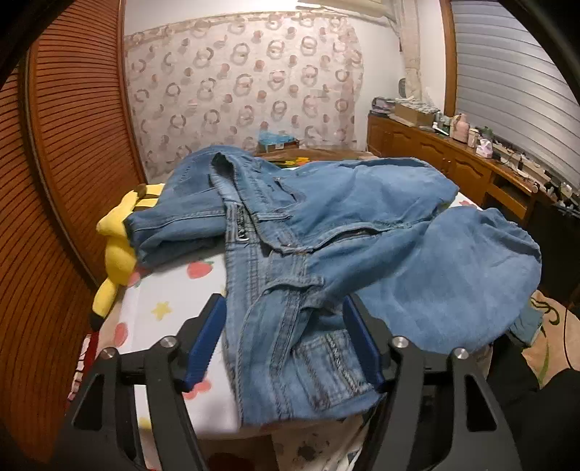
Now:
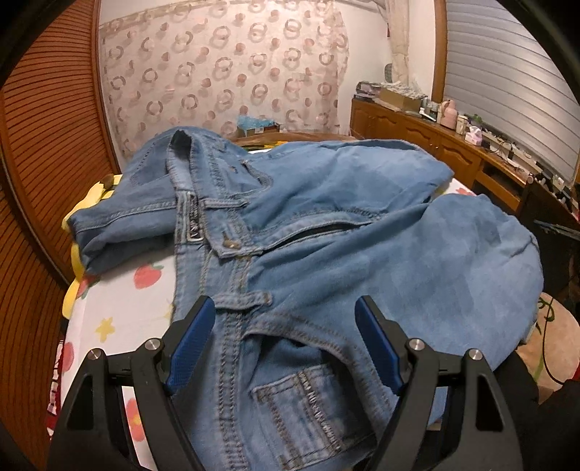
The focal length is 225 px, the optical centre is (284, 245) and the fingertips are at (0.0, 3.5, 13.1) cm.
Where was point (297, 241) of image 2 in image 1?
[336, 242]
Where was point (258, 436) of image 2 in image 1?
[295, 382]
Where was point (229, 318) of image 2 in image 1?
[291, 293]
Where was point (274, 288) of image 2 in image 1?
[324, 274]
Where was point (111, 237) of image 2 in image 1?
[168, 236]
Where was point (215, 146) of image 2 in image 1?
[252, 168]
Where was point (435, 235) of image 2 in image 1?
[443, 240]
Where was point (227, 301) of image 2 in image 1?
[289, 279]
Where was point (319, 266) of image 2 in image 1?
[353, 260]
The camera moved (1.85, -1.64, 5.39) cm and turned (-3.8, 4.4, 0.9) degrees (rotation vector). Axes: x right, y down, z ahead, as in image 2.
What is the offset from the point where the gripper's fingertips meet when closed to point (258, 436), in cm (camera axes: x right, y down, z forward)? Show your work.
In image 1: (295, 382)
Lens distortion: too large to triangulate
Depth ≈ 9.7 cm
Right of the camera ≈ -1.6 cm
Down from the camera ≈ 11.4 cm
From the fingertips = (right, down, depth) − fingertips = (-1.6, 11.4, 9.7) − (0.0, 3.5, 13.1) = (-1.6, 7.9, -3.4) cm
Between the fingers? no
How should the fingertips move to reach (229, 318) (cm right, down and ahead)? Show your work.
In image 1: (291, 293)
Lens distortion: too large to triangulate
Depth ≈ 13.6 cm
Right of the camera ≈ -3.5 cm
Down from the camera ≈ 4.7 cm
From the fingertips = (right, down, depth) − fingertips = (-3.5, 4.7, 13.6) − (0.0, 3.5, 13.1) = (-3.5, 1.2, 0.5) cm
Between the fingers? maybe
